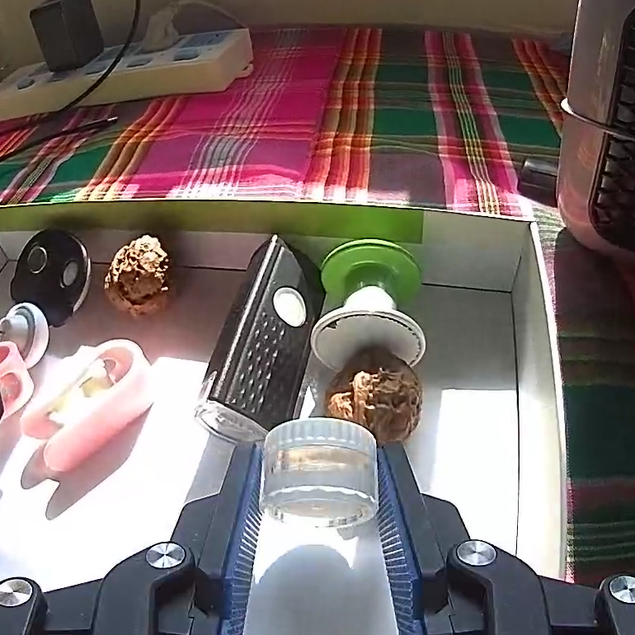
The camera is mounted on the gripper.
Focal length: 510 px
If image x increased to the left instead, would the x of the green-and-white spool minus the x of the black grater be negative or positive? Negative
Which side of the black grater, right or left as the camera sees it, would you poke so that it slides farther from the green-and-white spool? Right
